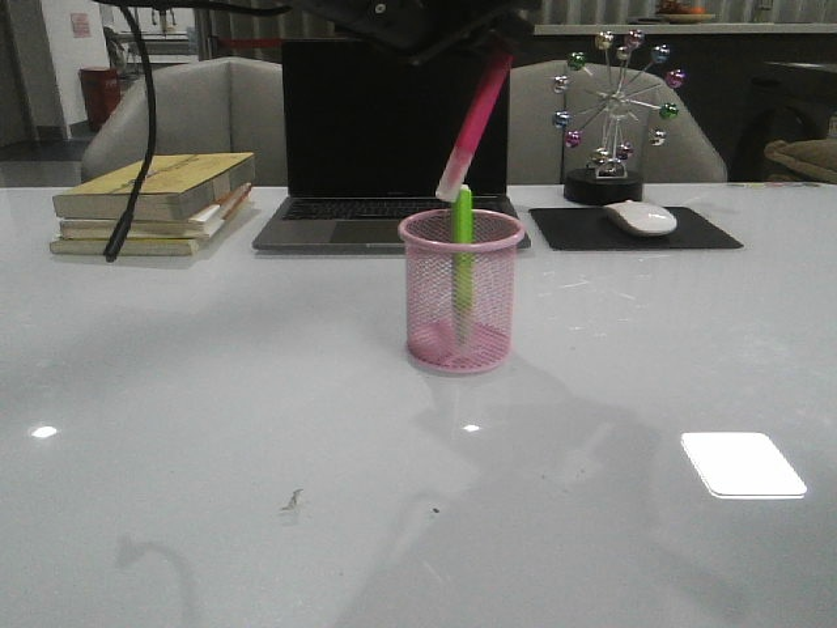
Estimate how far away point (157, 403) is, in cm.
43.6
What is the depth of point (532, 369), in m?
0.473
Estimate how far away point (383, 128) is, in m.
0.867
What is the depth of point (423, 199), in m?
0.879
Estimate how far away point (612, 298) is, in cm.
58.8
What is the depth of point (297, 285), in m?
0.625
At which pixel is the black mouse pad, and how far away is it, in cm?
(620, 225), 73.8 cm
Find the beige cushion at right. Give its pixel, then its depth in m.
(818, 157), 1.562 m
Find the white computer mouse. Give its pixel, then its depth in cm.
(646, 219), 73.1 cm
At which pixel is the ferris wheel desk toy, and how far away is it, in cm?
(591, 114), 112.3 cm
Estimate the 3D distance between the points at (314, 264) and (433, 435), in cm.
33.6
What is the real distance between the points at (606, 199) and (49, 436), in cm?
69.6
